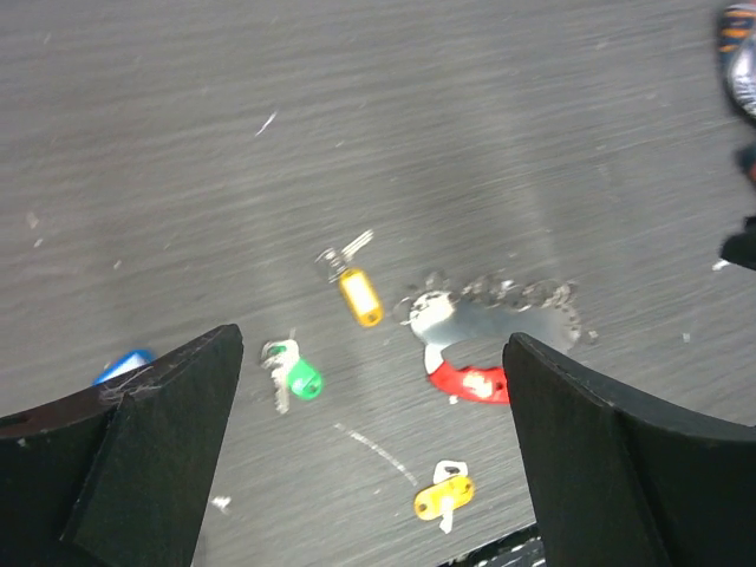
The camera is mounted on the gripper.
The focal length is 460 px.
Prompt: What's the left-right separation from the fingertips to the yellow-tagged key at (457, 489)?
Response: right by 0.064 m

Prompt: What's the camera depth reading for the yellow-tagged key at (457, 489)?
Response: 0.358 m

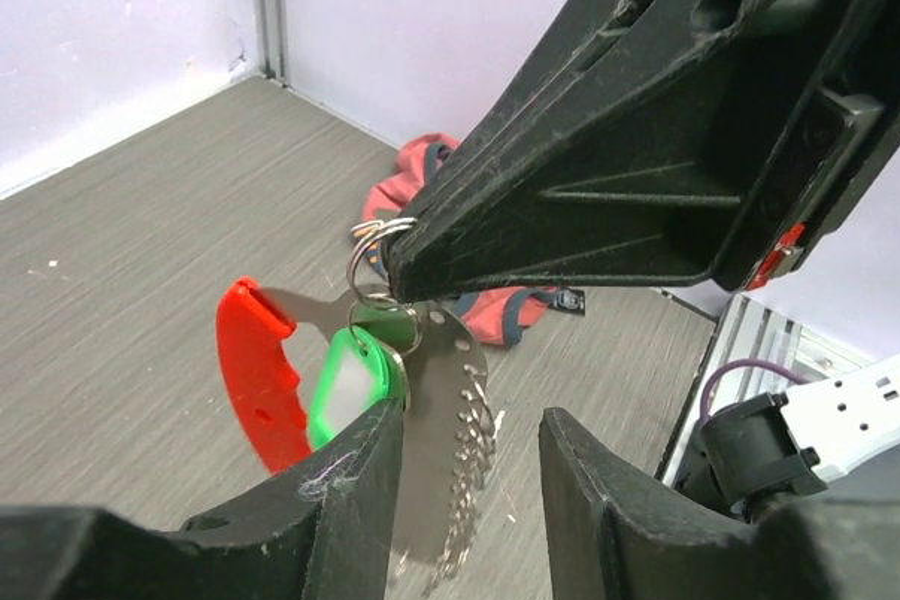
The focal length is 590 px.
Prompt: What's the left-right separation from the fingertips to the green-tagged key?
Response: left by 0.027 m

Prompt: What's the camera depth reading for the green-tagged key?
Response: 0.148 m

